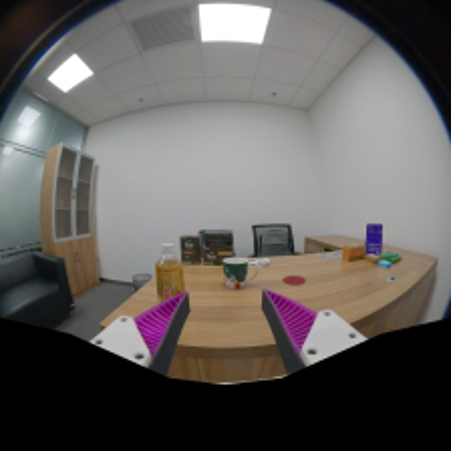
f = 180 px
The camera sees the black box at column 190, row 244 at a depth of 34.4 inches.
